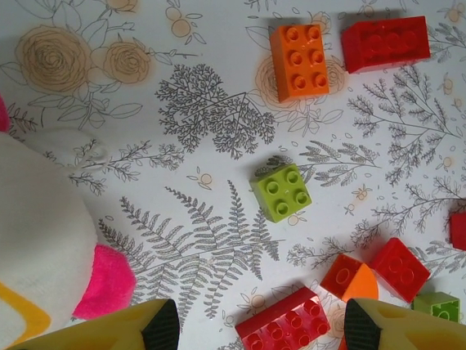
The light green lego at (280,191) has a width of 0.03 m.
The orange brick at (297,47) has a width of 0.04 m.
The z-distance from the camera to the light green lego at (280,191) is 0.22 m.
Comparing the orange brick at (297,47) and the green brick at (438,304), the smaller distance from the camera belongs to the orange brick.
